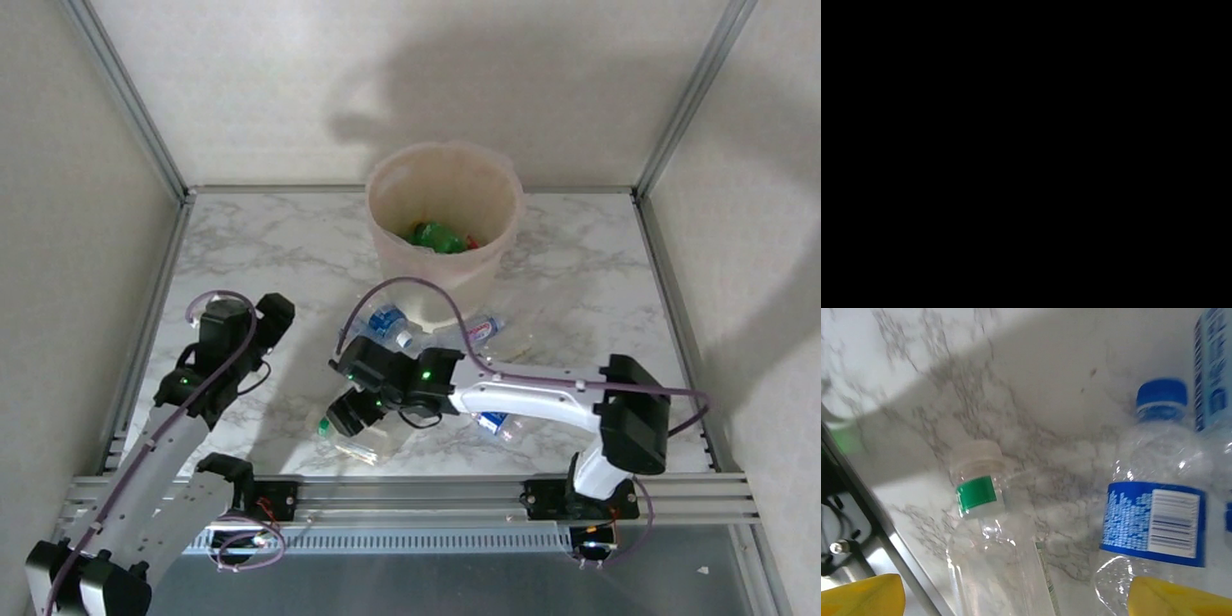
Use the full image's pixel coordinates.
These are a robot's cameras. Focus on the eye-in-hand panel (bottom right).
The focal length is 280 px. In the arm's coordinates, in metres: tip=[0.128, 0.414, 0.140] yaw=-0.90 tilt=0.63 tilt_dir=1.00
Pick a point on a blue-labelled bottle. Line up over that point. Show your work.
Blue-labelled bottle: pixel (1154, 523)
Spot straight below the gripper: (1054, 555)
Error right in the picture ≈ 0.059 m
Error up in the picture ≈ 0.022 m
Picture right, in the arm's axes = (cos(yaw), sin(yaw)) = (cos(-0.90), sin(-0.90)) = (0.622, -0.783)
Picture up, in the arm's axes = (-sin(yaw), cos(yaw)) = (0.783, 0.622)
Move = error right × picture right + error up × picture up = 0.059 × (0.622, -0.783) + 0.022 × (0.783, 0.622) = (0.054, -0.033) m
Goal = tip + move = (0.128, 0.414) + (0.054, -0.033) = (0.182, 0.381) m
Distance to move = √(0.054² + (-0.033)²) = 0.063 m
Lined up before the move (within 0.02 m)? 0.063 ≥ 0.02, so no
